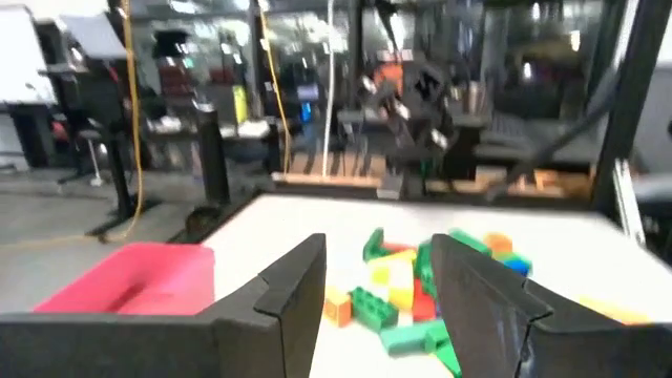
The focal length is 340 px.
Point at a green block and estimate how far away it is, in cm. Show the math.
Position in the image: (376, 314)
Edges: (352, 300), (395, 324)
Apparent size = √((395 - 352)² + (324 - 300)²) = 49 px
Real size ≈ 5.5 cm
Distance = focal length · real size / apparent size = 340 · 5.5 / 49 = 38.2 cm
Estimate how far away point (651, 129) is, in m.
0.905
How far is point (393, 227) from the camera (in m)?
0.600
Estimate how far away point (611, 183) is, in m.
0.653
